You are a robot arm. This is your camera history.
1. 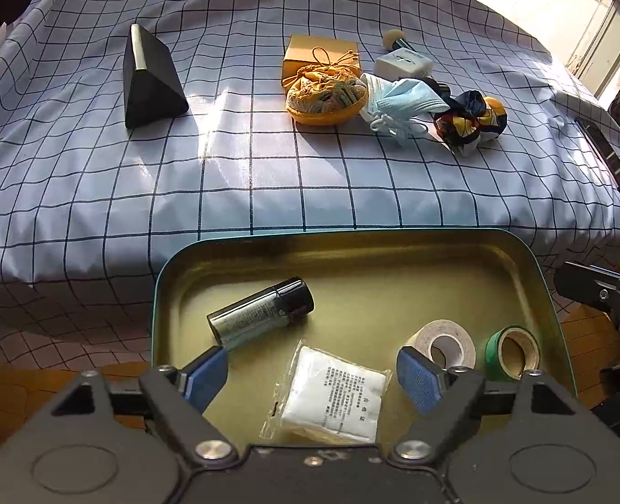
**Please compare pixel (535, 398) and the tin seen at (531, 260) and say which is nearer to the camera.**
pixel (535, 398)

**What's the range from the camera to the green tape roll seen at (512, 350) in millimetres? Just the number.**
225

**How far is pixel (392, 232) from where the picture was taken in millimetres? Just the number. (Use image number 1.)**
251

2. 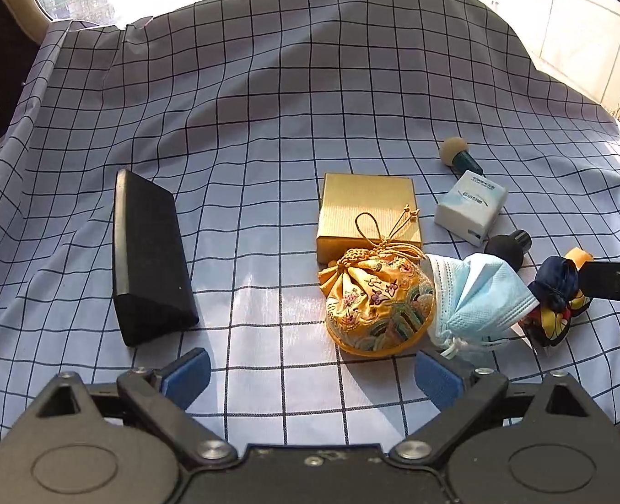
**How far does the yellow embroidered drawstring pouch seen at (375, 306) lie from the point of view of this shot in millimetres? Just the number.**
212

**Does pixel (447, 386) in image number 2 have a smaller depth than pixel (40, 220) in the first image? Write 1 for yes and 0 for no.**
1

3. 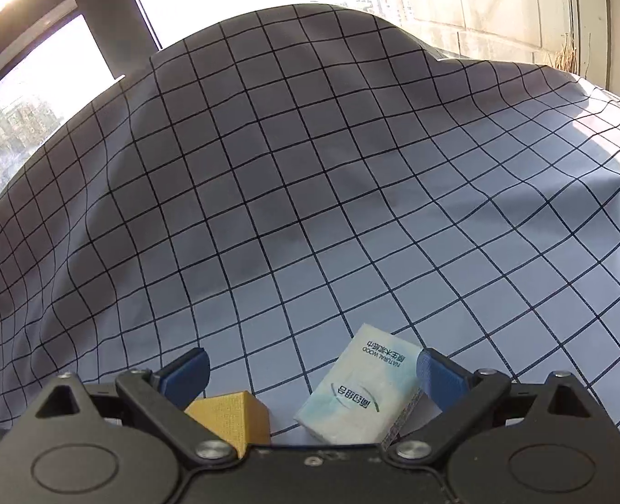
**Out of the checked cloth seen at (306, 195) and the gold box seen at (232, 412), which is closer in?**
gold box

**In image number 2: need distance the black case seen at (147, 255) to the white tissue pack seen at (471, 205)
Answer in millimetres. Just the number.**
285

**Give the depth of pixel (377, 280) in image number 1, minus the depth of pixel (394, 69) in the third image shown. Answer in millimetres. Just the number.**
-74

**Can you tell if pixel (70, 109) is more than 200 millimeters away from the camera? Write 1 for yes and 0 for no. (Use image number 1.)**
1

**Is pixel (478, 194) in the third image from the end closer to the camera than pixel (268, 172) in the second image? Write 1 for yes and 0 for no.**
1

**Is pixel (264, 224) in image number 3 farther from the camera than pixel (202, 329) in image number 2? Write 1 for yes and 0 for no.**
1

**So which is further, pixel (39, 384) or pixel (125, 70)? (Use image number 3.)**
pixel (125, 70)

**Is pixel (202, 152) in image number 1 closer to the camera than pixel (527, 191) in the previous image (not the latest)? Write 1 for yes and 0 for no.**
1

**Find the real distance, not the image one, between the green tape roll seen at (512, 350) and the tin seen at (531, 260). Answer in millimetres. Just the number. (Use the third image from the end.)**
83

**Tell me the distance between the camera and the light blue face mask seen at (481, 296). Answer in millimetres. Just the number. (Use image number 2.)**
218

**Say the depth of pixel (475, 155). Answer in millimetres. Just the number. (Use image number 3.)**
306

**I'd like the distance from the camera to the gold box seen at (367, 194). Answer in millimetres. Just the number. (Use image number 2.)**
297

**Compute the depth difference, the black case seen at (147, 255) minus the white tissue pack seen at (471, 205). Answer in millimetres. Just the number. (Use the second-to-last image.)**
-45

